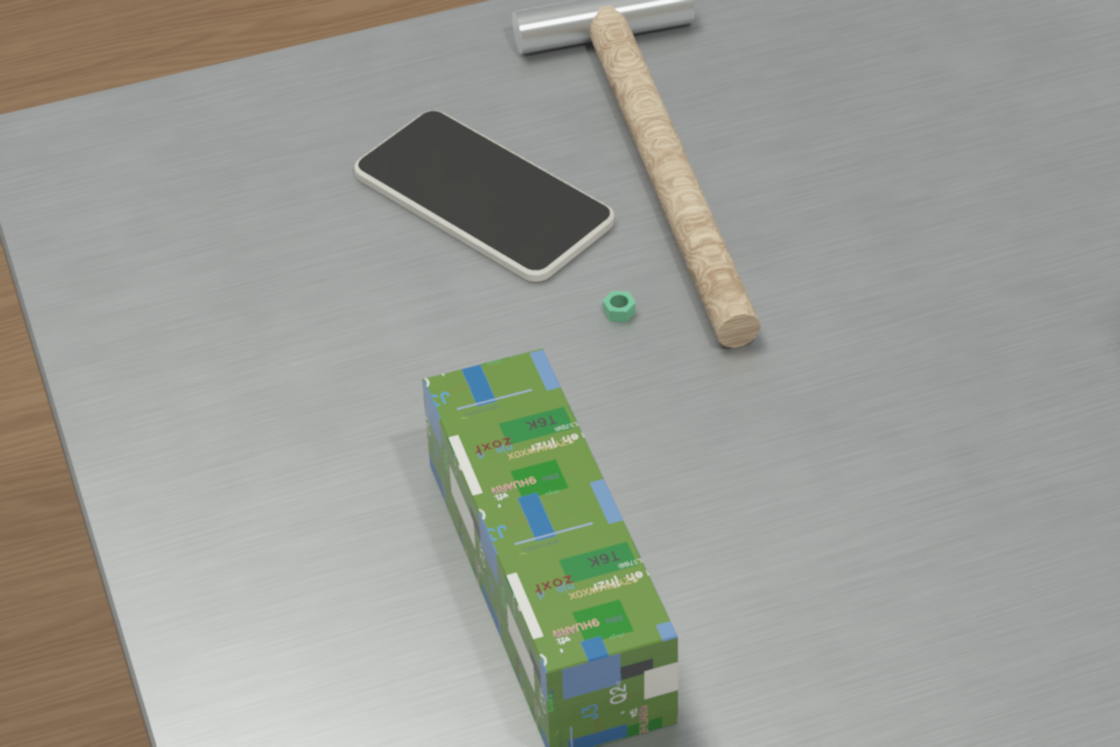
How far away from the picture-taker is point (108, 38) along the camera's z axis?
3.08 meters

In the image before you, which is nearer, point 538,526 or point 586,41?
point 538,526

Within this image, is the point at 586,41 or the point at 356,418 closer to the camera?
the point at 356,418

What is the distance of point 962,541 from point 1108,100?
14.55 inches

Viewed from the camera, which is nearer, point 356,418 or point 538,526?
point 538,526

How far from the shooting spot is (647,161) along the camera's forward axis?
1605 mm

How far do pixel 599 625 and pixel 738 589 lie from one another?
0.409 feet

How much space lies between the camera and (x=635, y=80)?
1.64 meters

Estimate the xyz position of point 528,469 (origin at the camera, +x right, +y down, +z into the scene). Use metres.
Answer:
(-0.016, 0.048, 1.369)

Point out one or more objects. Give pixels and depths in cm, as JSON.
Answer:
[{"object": "hammer", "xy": [652, 137], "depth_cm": 160.9}, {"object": "nut", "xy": [618, 301], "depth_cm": 154.3}]

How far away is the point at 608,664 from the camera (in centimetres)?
128.9

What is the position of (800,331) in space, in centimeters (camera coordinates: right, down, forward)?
(13.3, -2.4, 152.8)

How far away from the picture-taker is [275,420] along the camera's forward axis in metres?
1.49

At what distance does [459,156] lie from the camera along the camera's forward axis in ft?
5.34

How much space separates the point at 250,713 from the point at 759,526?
0.922 feet

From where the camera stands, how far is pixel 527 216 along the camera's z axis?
1.59 meters

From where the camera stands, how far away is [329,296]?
155.8 centimetres

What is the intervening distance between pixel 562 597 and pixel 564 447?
98mm
